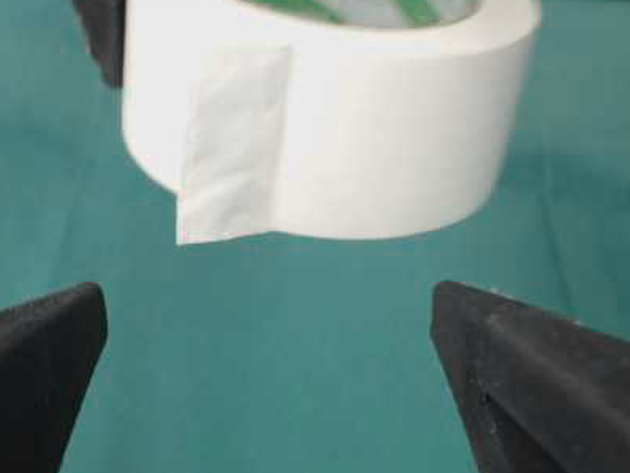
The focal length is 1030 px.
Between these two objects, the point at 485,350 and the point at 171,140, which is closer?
the point at 485,350

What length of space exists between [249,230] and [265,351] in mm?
207

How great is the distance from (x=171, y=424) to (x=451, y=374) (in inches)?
10.62

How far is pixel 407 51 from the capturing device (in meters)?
0.217

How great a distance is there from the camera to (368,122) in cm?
22.3

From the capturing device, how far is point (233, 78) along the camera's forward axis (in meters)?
0.215

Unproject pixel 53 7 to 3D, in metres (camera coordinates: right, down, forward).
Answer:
(-0.167, -0.146, 0.657)

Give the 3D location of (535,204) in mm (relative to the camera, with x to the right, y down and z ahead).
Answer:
(114, -16, 536)

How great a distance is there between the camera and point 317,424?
1.342 ft

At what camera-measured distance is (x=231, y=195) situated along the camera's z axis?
9.09 inches

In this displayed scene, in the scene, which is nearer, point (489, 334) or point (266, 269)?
point (489, 334)

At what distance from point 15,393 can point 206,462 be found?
28.1cm

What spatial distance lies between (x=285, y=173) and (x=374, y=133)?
0.072 ft

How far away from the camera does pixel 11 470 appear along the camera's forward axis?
0.126 m

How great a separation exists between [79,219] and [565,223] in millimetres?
243

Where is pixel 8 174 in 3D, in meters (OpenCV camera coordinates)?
(-0.155, -0.031, 0.519)

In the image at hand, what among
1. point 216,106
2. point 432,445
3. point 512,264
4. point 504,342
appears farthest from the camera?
point 512,264

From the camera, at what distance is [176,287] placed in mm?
464

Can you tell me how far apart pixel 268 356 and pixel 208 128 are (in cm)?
22.7

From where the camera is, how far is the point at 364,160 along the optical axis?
0.229m

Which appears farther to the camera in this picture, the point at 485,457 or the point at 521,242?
the point at 521,242

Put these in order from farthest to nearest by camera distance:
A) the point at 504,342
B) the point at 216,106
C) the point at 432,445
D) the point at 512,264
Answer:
the point at 512,264 → the point at 432,445 → the point at 216,106 → the point at 504,342

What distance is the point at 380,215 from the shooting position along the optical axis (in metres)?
0.240
